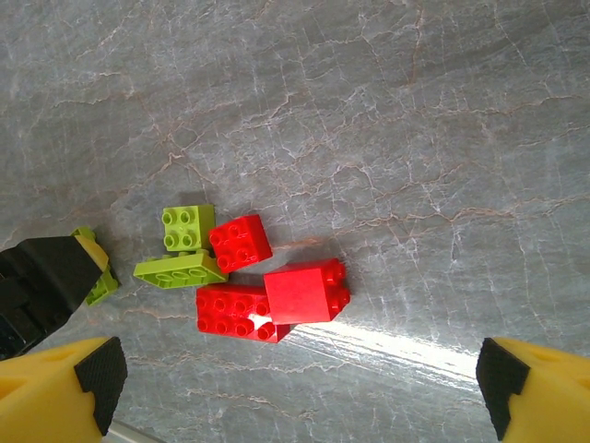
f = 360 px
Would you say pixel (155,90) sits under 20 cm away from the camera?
no
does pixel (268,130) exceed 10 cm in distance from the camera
yes
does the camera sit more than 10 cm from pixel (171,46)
yes
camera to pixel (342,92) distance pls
22.2 cm
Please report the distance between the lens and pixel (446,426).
21.3 cm
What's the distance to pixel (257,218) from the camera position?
24.8 cm
